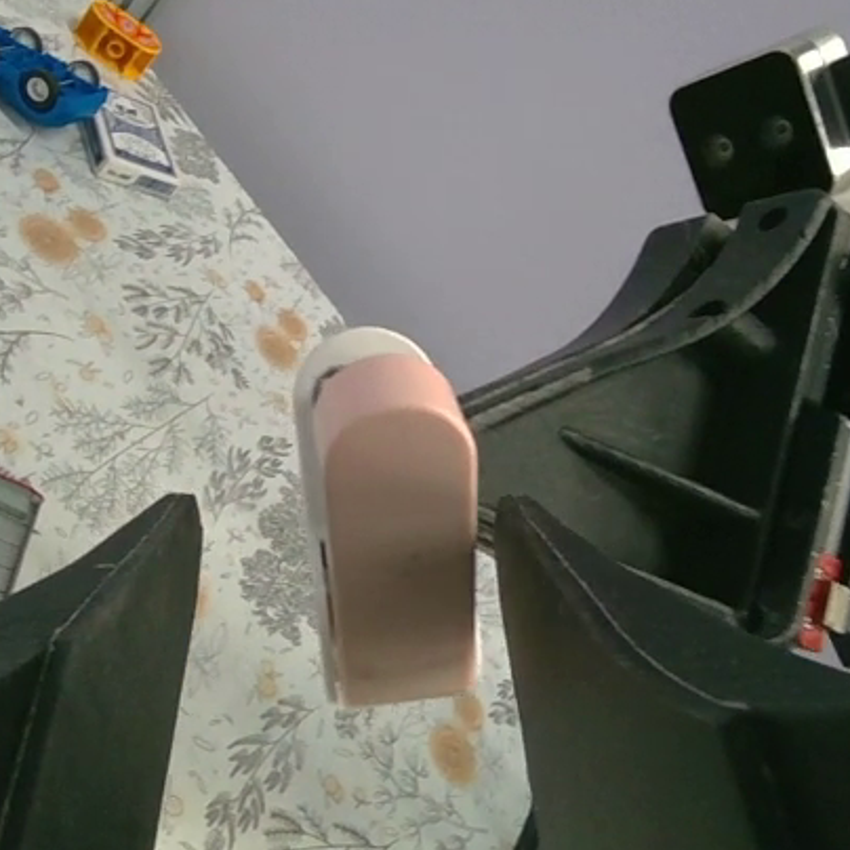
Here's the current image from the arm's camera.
real length of the pink mini stapler?

~5.9cm

the depth at the pink mini stapler?

~12.4cm

Not the length, the width: how wide is the pink mini stapler?

~2.5cm

